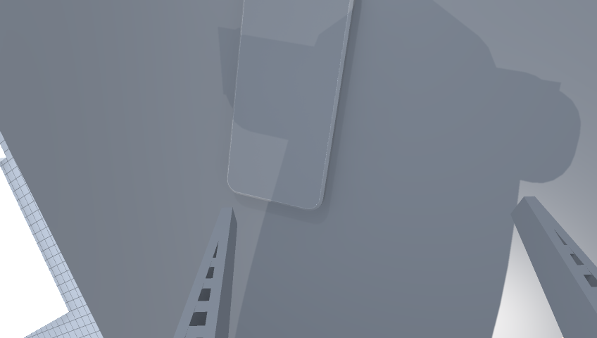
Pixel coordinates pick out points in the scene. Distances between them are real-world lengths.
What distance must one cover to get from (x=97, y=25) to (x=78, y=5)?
0.02 m

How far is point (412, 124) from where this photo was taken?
8.17 inches

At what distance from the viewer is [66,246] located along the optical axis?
0.32 metres

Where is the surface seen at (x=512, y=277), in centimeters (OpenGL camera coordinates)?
(12.2, -6.2, -20.3)

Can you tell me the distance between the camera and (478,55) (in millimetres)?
191

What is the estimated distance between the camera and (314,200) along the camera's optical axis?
0.742 feet

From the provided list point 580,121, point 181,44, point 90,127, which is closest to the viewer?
point 580,121

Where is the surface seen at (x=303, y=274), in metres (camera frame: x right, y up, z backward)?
(0.003, -0.074, -0.247)

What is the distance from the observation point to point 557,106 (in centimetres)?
18.3

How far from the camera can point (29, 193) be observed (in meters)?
1.41

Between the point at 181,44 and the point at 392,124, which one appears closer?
the point at 392,124

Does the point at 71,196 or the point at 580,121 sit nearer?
the point at 580,121

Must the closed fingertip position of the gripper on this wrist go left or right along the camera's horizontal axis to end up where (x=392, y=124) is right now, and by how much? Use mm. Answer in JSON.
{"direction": "right", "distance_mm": 26}

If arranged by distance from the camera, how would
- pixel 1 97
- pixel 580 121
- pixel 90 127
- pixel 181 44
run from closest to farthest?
pixel 580 121 → pixel 181 44 → pixel 90 127 → pixel 1 97

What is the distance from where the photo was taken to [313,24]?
0.21 m

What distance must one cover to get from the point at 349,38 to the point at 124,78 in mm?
174

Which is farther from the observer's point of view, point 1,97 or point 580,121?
point 1,97

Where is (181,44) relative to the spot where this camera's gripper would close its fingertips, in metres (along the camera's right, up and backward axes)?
(-0.112, 0.103, -0.114)

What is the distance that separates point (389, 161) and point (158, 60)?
179 mm

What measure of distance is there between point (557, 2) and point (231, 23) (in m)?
0.18

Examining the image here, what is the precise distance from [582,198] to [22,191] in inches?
69.15

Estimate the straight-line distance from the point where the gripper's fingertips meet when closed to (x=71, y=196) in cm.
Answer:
28.6

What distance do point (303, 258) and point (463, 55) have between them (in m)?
0.16

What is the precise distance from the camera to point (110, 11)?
26.5cm

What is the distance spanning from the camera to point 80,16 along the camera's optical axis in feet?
0.90

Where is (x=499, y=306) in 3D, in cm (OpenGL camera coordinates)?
(11.8, -8.1, -20.7)
